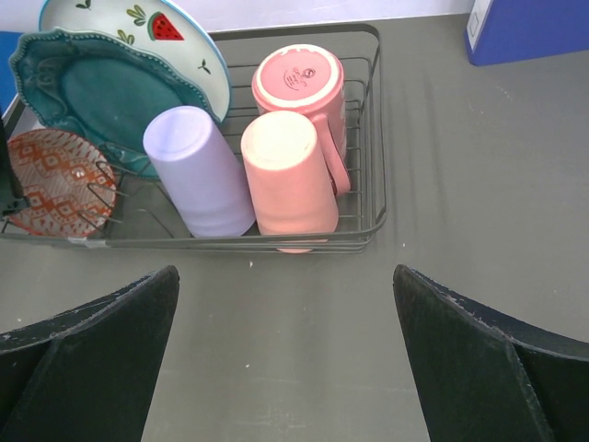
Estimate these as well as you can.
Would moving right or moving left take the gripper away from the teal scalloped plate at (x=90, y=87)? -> right
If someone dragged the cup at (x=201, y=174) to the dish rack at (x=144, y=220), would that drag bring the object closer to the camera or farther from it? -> farther
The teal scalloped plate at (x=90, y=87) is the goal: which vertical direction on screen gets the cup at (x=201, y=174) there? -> up
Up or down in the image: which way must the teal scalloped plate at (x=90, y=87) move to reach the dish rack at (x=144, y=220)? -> down
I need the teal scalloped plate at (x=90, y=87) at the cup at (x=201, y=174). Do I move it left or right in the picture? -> right
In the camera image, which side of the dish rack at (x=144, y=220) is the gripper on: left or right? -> right
